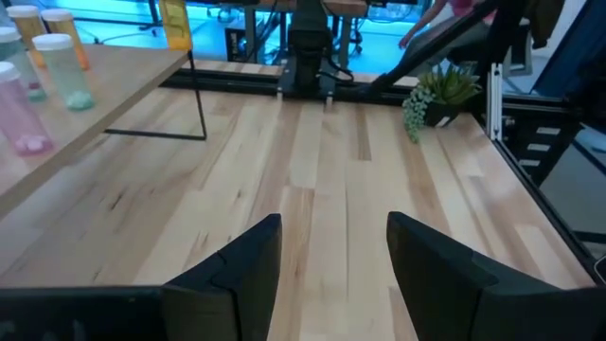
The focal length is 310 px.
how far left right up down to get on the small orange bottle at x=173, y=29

To point right at the small orange bottle at x=173, y=29, I need to shift 13.3 cm left and 8.4 cm up.

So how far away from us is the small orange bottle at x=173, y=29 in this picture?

Seen from the camera, the small orange bottle at x=173, y=29 lies at a depth of 28.0 cm.

